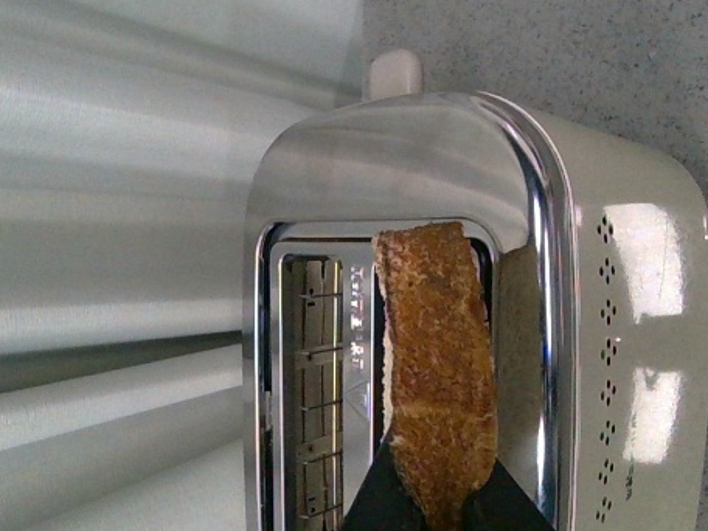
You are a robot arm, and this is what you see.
Question: Can you see the toaster? Return a boolean.
Answer: true

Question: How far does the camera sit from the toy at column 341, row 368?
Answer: I can't tell, because I don't see any toy.

Question: Distance of the bread from the lens?
Answer: approx. 0.082 m

